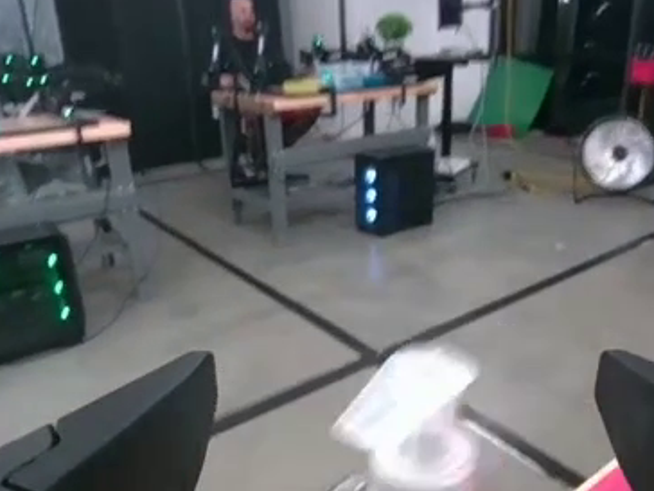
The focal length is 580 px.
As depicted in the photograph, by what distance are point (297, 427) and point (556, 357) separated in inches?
39.68

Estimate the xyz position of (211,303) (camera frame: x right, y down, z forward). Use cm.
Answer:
(-55.8, 28.2, 284.6)

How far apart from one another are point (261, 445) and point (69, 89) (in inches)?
78.13

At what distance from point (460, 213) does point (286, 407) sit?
2317 millimetres

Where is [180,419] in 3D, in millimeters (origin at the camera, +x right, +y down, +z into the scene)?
(-23, 27, 90)

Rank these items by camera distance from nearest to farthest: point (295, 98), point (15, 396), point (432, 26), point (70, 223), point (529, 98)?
point (15, 396) → point (70, 223) → point (295, 98) → point (432, 26) → point (529, 98)

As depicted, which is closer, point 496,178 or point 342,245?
point 342,245

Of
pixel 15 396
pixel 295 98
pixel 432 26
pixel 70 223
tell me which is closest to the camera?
pixel 15 396

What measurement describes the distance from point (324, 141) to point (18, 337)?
2.03 m

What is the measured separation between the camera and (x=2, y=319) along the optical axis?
240.1 centimetres

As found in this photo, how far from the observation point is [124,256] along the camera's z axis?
328.1 cm

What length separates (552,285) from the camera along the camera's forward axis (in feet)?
8.98

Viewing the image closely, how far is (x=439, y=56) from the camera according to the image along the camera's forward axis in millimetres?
4052

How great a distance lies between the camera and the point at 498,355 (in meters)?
2.18

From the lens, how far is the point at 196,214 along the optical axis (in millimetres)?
4267

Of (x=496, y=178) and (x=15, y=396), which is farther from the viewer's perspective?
(x=496, y=178)

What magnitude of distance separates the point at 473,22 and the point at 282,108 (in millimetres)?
1910

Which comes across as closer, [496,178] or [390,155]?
[390,155]

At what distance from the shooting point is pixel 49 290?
97.98 inches

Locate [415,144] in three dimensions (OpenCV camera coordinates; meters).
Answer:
(0.574, -0.639, 3.750)

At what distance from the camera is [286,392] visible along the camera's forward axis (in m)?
2.06

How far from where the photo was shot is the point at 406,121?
13.836 ft

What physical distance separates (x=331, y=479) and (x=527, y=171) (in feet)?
11.26
